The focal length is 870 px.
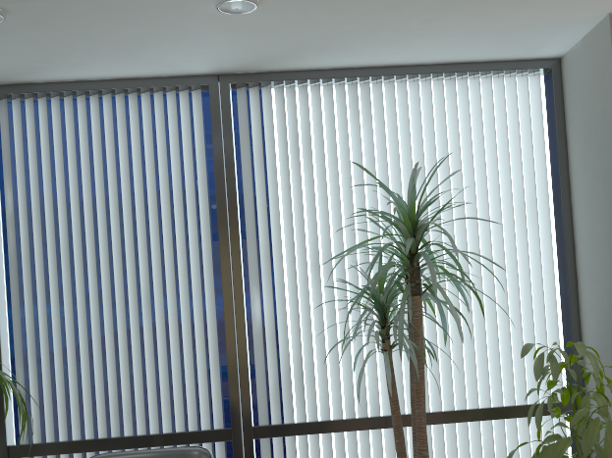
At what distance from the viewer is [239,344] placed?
18.0ft

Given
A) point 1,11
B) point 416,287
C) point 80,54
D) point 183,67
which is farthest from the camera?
point 183,67

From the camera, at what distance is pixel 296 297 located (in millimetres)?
5615

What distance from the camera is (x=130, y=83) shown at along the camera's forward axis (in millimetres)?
5625

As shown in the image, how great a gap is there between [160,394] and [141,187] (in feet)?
4.39

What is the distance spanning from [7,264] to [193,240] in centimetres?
119

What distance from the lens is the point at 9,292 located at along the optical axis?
5.63 metres

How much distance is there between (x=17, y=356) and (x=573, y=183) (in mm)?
3735

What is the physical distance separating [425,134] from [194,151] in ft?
5.02

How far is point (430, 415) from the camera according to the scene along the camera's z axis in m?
5.49

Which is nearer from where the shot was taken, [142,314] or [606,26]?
[606,26]

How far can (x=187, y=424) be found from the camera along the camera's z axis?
5.58 m

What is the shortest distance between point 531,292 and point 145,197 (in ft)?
8.55

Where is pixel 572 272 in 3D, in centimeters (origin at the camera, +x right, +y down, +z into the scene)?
(174, 28, 558)

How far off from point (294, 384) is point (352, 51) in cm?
214

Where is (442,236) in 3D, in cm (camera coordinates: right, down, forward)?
(90, 5, 567)

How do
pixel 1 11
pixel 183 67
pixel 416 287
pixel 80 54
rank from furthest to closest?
pixel 183 67
pixel 80 54
pixel 416 287
pixel 1 11

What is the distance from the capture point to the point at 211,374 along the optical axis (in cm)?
558

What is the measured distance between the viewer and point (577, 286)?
18.3 ft

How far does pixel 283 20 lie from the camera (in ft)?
15.4

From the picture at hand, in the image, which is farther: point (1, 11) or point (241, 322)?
point (241, 322)

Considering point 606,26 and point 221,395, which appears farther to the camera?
point 221,395

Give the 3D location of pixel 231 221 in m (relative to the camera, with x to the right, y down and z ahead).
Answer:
(-0.47, -0.05, 5.56)
